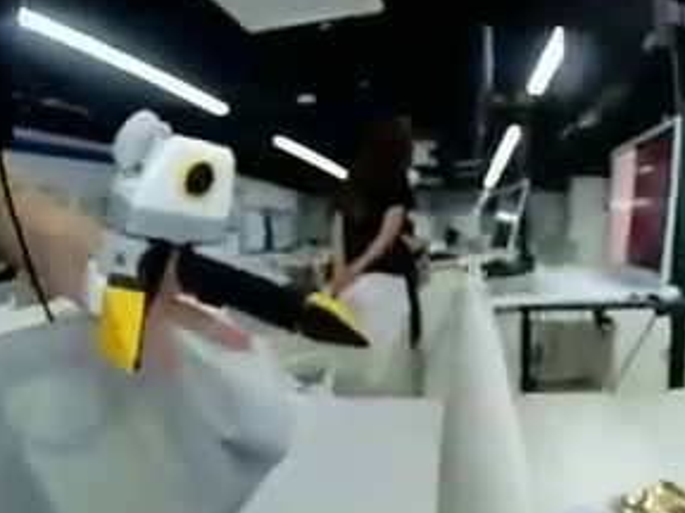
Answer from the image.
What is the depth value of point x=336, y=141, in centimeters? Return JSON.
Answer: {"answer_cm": 552.2}
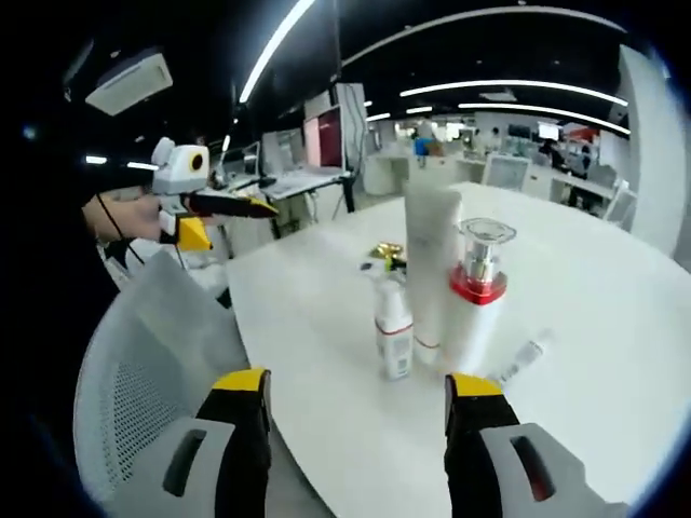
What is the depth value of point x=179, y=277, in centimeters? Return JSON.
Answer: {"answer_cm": 27.4}
